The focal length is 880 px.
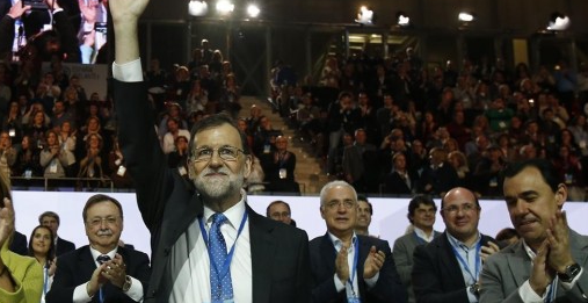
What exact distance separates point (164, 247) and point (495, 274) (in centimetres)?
126

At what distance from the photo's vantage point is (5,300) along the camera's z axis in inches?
107

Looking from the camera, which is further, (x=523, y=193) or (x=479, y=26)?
(x=479, y=26)

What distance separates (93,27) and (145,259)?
12885 mm

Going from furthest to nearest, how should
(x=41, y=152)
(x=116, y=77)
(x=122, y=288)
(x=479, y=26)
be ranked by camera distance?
(x=479, y=26), (x=41, y=152), (x=122, y=288), (x=116, y=77)

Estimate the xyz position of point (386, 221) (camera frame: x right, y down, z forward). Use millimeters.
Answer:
(972, 730, 9271)

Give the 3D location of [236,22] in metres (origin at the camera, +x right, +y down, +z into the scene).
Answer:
(-1.42, -3.15, 21.47)

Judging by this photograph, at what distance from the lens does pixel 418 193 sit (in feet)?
34.1

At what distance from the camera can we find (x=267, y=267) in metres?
2.93

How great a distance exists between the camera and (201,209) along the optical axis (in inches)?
119

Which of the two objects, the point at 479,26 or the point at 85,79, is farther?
the point at 479,26

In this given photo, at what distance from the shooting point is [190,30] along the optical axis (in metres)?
21.2

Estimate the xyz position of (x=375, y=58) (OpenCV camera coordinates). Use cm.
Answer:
(166, -190, 1811)

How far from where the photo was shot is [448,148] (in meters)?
12.4

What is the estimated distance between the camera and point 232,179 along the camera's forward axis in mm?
3013

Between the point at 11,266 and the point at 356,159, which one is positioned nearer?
the point at 11,266

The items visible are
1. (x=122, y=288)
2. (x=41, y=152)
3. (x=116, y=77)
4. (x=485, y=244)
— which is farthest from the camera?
(x=41, y=152)

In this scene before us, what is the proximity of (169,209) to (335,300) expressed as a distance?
1950mm

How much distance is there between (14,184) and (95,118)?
2721 millimetres

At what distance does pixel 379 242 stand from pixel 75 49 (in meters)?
12.4

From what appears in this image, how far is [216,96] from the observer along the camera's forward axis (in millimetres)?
15150

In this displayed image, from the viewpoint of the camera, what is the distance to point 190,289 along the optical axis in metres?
2.92

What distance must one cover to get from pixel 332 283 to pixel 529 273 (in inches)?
65.1
